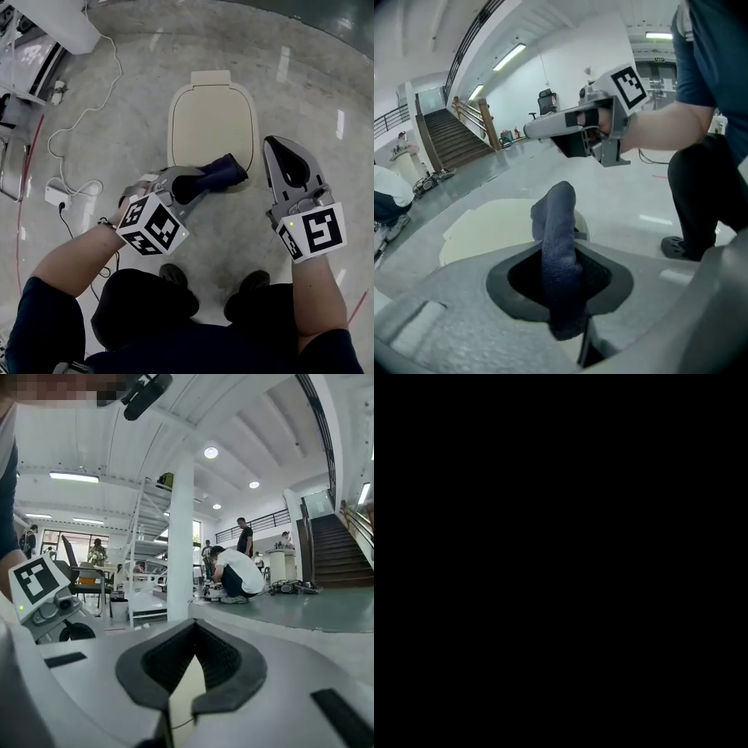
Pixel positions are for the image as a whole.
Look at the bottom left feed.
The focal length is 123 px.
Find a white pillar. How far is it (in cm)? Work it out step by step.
Position in the image: (179, 542)
Endpoints: (168, 536), (192, 537)
Size in the image = √((192 − 168)² + (537 − 536)²) = 24 px
True size ≈ 29.8 cm
Distance from the camera = focal length × true size ÷ size in the image = 123 × 29.8 ÷ 24 = 152.7 cm
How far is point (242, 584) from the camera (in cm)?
116.2
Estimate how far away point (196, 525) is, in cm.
847.2
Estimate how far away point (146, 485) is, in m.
1.56
